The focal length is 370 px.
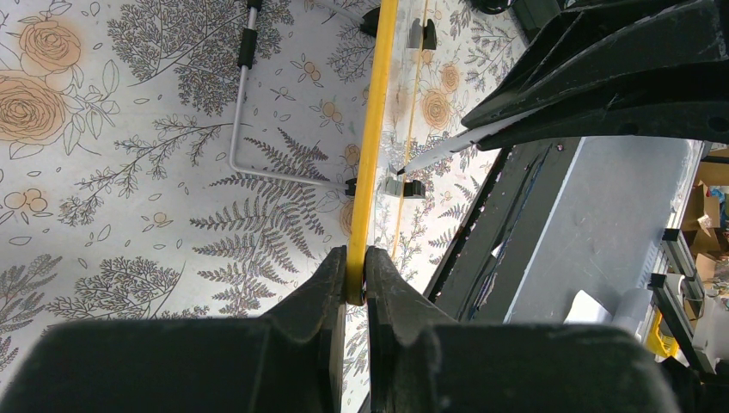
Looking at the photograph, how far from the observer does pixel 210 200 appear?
0.867 ft

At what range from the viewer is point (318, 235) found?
31.5 cm

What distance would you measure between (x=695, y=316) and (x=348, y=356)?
3.017 feet

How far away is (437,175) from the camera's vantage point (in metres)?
0.392

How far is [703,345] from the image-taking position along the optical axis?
828 mm

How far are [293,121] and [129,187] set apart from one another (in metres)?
0.126

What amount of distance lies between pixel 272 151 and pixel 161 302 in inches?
5.24

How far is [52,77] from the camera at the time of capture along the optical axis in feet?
0.699

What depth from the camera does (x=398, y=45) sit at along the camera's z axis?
144mm

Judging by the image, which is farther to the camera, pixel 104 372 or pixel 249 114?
pixel 249 114

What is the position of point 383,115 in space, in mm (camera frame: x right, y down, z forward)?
(6, -33, 129)

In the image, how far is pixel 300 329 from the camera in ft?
0.229

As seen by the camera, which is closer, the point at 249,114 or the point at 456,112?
the point at 249,114

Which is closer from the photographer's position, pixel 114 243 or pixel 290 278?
pixel 114 243

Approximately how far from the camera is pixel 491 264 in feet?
1.469

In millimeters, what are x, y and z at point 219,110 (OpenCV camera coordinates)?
(-106, -72, 266)

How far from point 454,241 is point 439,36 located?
8.64 inches

